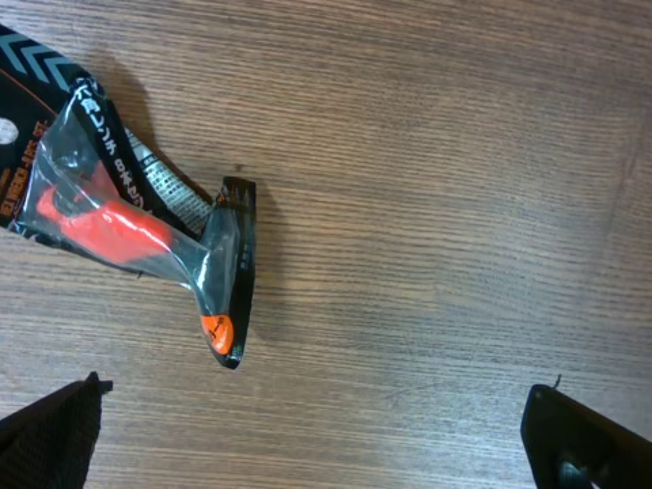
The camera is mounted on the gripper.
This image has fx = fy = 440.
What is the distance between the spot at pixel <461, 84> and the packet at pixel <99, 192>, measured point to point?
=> 150 mm
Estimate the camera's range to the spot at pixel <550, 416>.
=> 86 mm
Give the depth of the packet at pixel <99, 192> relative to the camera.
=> 151 mm
